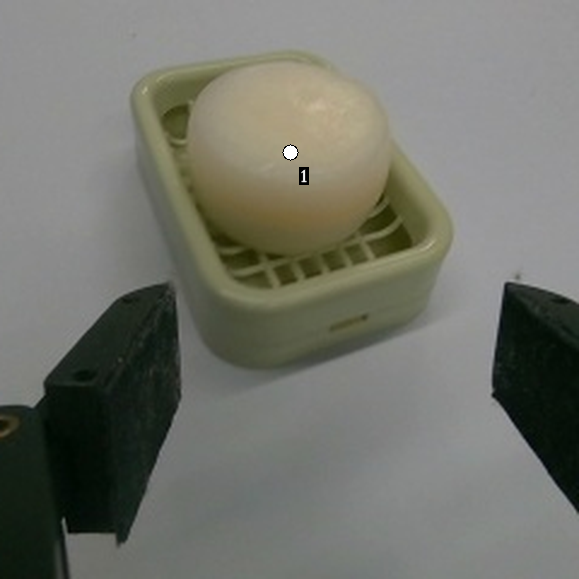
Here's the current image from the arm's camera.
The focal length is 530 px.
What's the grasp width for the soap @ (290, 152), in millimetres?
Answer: Around 65 mm
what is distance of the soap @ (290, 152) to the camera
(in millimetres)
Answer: Around 156 mm
